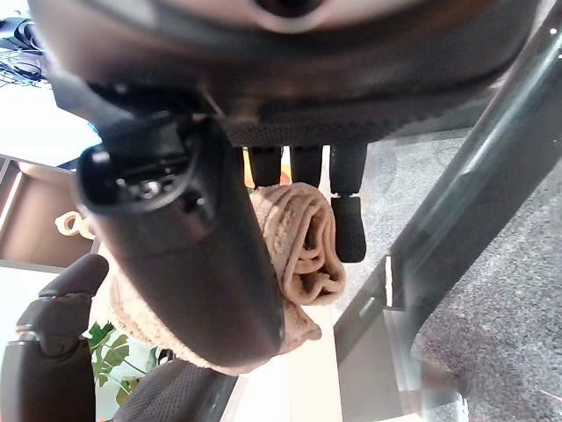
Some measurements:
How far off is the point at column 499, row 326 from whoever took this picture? Somewhere near 0.421 metres.
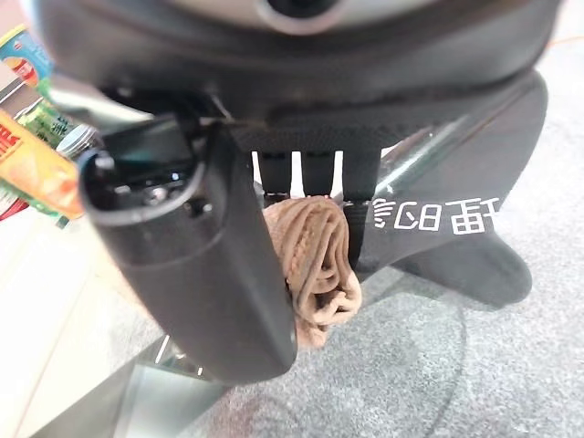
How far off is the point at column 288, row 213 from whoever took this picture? Somewhere near 0.090 metres.
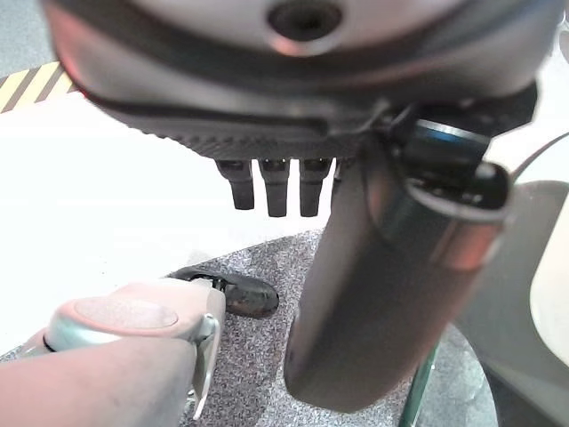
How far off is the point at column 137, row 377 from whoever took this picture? Somewhere near 0.139 metres.
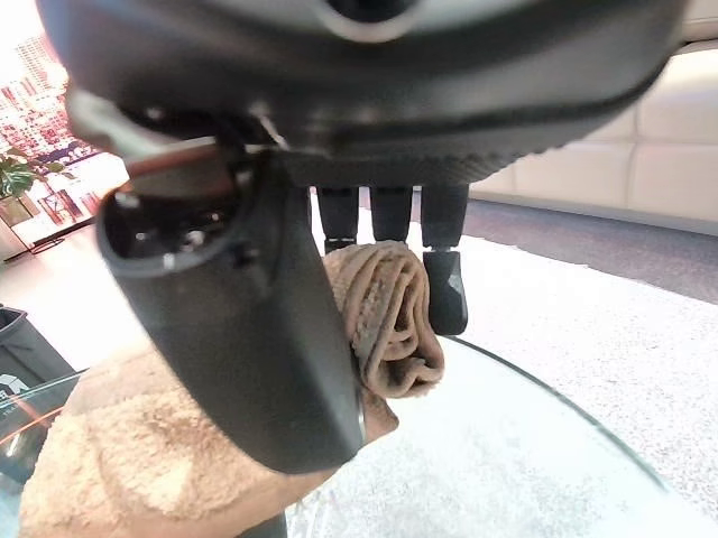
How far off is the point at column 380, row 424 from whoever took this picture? Somewhere near 0.098 metres.
